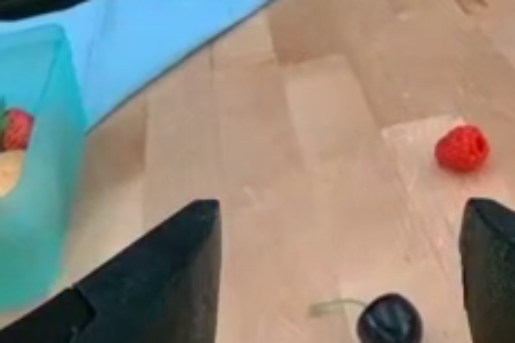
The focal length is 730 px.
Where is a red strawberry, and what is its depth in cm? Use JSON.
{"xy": [464, 146], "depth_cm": 36.5}
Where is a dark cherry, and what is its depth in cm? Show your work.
Location: (390, 321)
Edge pixels: (364, 342), (418, 315)
Size in the image = sqrt((418 - 364)**2 + (342 - 315)**2) = 60 px
Actual size ~ 2.3 cm
Depth = focal length * actual size / size in the image = 730 * 2.3 / 60 = 28.0 cm
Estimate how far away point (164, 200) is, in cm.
39.9
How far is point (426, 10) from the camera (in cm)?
53.2
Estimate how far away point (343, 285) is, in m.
0.323
